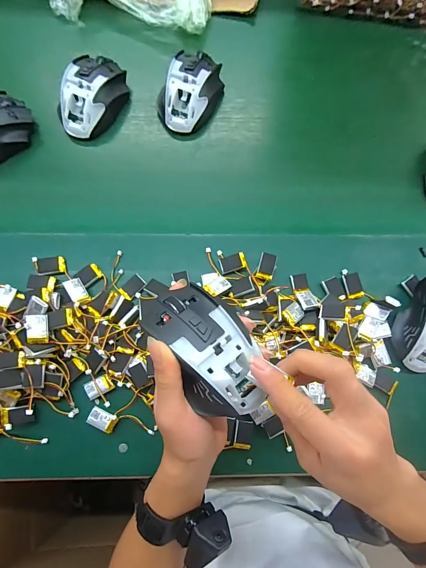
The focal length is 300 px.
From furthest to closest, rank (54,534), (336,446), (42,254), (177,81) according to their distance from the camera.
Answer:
1. (54,534)
2. (177,81)
3. (42,254)
4. (336,446)

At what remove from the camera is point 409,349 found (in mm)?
343

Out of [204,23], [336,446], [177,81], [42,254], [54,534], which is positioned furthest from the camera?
[54,534]

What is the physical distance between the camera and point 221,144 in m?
0.474

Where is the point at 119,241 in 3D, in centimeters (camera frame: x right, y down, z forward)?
(-12.1, -4.5, 41.5)

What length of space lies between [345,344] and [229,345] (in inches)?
6.88

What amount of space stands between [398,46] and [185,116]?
1.108ft

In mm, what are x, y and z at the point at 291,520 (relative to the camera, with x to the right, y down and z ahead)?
(100, 303, 328)

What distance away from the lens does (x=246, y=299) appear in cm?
37.3

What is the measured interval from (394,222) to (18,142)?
51.9cm

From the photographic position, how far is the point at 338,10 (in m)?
0.548

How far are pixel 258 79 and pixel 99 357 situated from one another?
0.458 metres

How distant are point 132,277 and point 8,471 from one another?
276 mm

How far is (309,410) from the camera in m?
0.183

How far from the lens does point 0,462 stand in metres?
0.329

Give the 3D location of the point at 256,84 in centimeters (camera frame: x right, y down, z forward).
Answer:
(6.6, -27.7, 51.0)

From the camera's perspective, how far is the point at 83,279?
1.254ft

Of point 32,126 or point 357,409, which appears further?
point 32,126

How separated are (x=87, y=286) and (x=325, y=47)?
0.494 meters

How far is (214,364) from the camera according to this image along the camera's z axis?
212 millimetres

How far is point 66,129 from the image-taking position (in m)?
0.465

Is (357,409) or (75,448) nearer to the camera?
(357,409)
